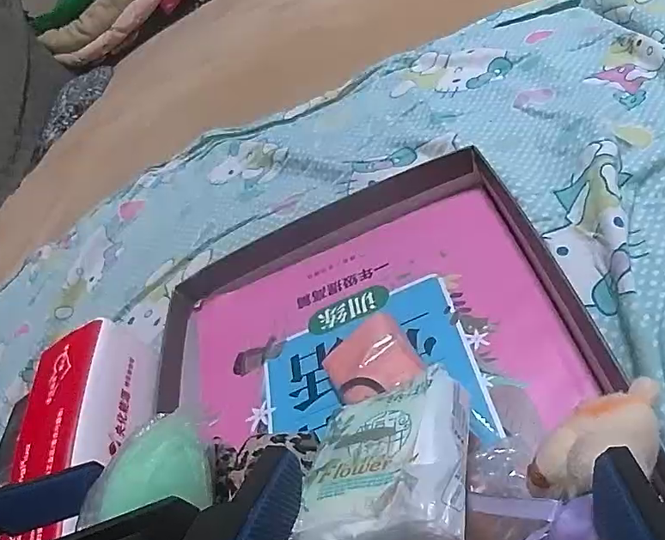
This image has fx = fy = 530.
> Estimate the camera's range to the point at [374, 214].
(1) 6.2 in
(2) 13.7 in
2
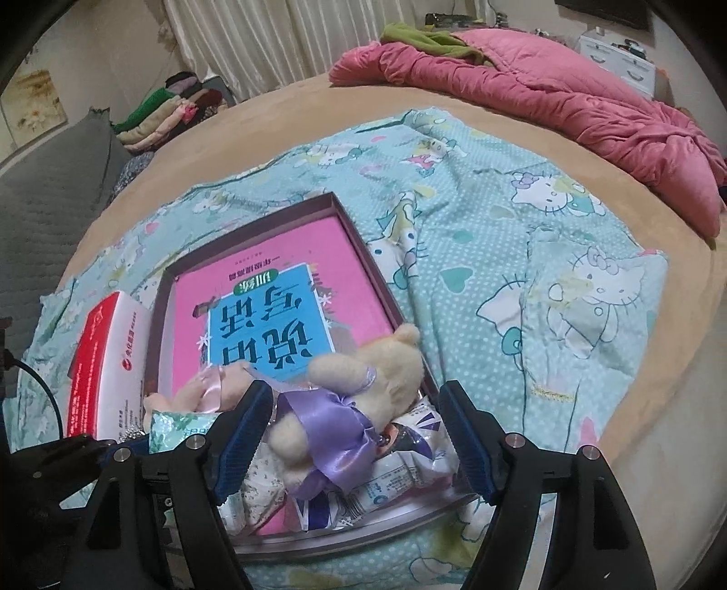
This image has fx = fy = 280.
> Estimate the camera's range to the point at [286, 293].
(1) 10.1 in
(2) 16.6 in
1
